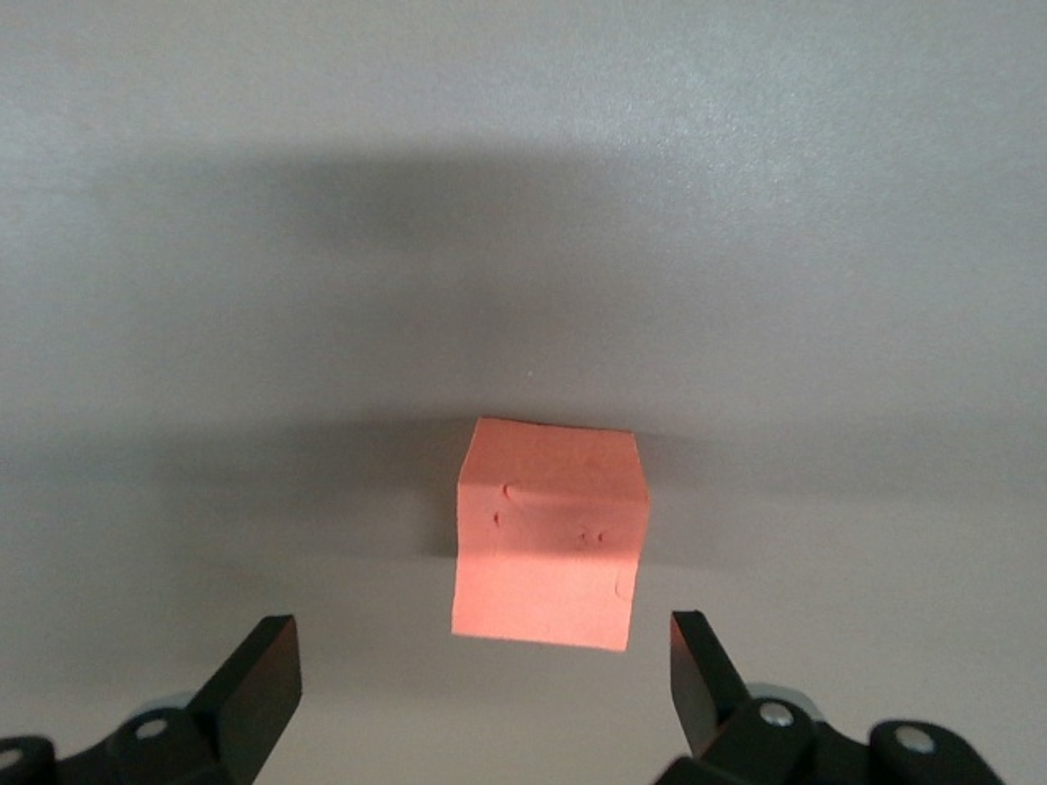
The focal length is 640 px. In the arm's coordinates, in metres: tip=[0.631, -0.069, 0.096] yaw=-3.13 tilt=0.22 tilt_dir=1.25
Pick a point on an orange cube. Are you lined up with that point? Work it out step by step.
Orange cube: pixel (547, 533)
Where the gripper would land: (505, 519)
Error right in the image ≈ 0.014 m
Error up in the image ≈ -0.004 m
Image right, in the arm's axes = (cos(yaw), sin(yaw)) = (cos(-3.13), sin(-3.13)) = (-1.000, -0.012)
Image up, in the arm's axes = (-sin(yaw), cos(yaw)) = (0.012, -1.000)
Move = error right · image right + error up · image up = 0.014 · (-1.000, -0.012) + (-0.004) · (0.012, -1.000) = (-0.014, 0.004) m
Goal = tip + move = (0.631, -0.069) + (-0.014, 0.004) = (0.617, -0.065) m
Length of the move = √((-0.014)² + 0.004²) = 0.015 m
Lined up (within 0.02 m)? 0.015 < 0.02, so yes
